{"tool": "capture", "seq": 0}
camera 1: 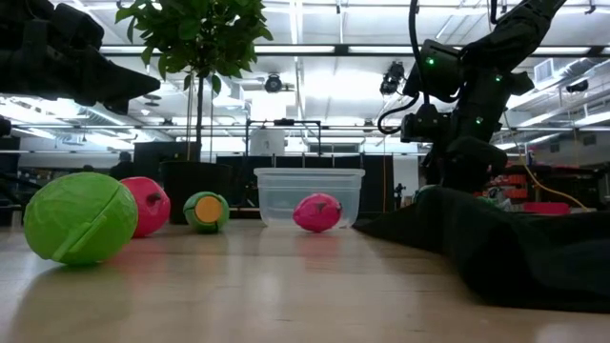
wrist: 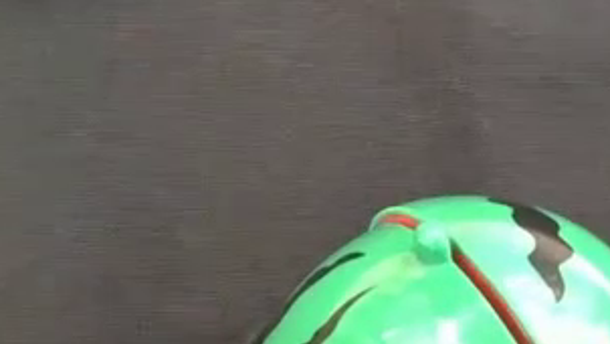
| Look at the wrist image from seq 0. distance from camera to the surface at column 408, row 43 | 12.8 cm. |
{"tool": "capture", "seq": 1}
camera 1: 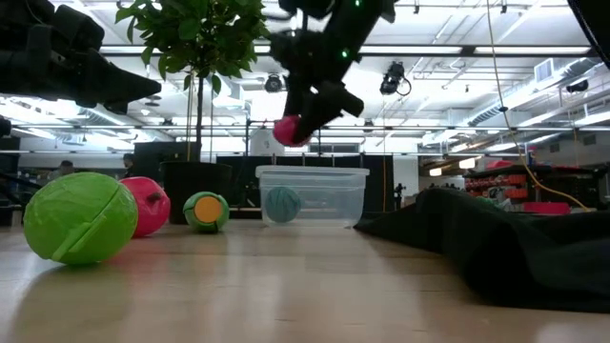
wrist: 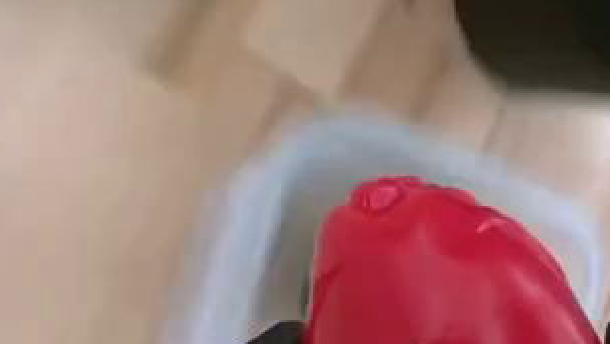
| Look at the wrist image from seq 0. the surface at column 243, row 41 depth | 13.1 cm. |
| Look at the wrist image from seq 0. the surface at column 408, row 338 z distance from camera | 6.8 cm. |
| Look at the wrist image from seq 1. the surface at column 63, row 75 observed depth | 21.1 cm. |
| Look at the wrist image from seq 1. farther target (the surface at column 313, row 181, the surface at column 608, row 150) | The surface at column 608, row 150. |
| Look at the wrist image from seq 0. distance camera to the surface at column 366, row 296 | 7.4 cm. |
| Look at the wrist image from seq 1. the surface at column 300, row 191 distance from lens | 24.3 cm. |
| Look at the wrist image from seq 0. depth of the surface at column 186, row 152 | 12.8 cm. |
